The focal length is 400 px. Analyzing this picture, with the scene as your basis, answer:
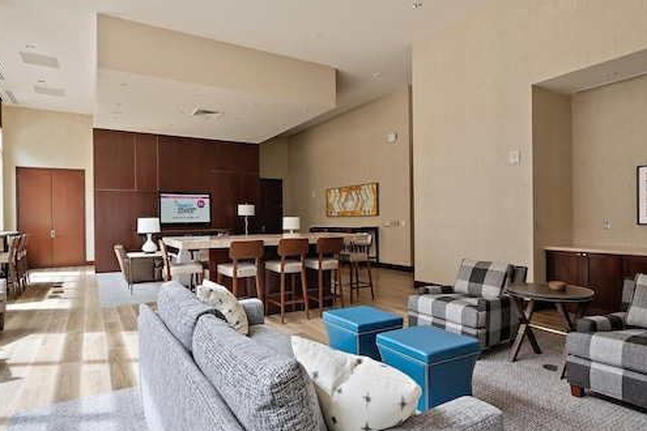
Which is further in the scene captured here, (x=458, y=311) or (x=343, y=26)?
(x=343, y=26)

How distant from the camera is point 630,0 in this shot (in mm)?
4038

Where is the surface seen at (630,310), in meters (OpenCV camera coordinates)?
(2.27, 0.70, 2.95)

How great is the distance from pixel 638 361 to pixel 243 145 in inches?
377

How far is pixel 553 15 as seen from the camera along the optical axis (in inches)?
185

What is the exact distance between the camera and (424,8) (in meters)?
5.45

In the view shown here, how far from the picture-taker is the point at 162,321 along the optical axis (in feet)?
6.81

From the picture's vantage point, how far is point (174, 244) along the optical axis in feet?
15.7

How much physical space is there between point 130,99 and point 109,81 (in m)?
0.91

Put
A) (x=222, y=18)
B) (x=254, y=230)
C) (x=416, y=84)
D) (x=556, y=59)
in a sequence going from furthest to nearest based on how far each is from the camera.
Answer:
(x=254, y=230) > (x=416, y=84) > (x=222, y=18) > (x=556, y=59)

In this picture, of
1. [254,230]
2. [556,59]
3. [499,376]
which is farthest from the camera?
[254,230]

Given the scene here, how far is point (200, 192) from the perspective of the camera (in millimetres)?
10063

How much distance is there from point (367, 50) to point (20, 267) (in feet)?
23.3

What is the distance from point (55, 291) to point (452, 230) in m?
6.49

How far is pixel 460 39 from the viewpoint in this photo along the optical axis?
580 cm

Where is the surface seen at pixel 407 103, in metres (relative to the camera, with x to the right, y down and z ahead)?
(1.81, -2.43, 8.59)

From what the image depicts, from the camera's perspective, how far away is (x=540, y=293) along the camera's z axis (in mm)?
3173

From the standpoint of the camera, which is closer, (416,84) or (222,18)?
(222,18)

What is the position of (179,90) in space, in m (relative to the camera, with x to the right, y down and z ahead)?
(-2.31, -2.00, 6.30)

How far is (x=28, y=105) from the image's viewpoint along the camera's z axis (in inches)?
369

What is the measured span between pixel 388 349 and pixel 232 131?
762cm

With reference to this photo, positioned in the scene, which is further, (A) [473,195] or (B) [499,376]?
(A) [473,195]

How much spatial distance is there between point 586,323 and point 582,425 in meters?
0.72
